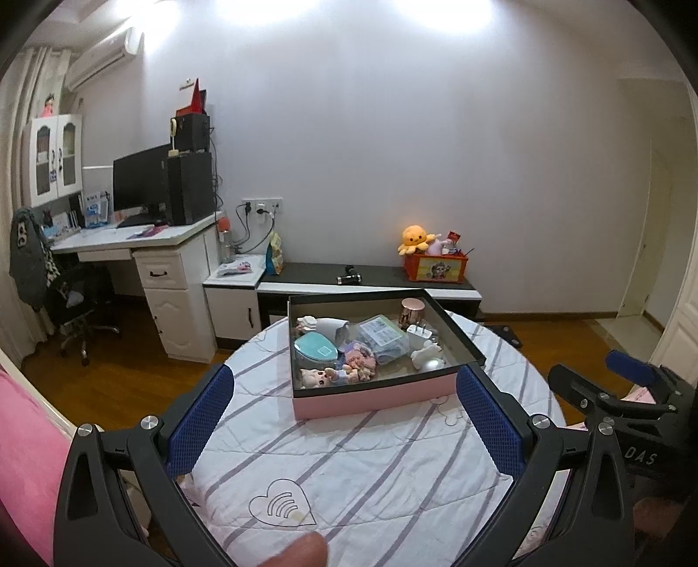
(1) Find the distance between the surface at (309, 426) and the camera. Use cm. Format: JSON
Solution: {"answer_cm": 31.0}
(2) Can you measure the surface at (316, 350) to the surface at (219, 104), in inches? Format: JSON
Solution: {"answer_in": 61.5}
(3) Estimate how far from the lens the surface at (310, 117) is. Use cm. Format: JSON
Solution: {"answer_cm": 125.1}
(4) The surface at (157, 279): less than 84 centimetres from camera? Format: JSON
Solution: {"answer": false}
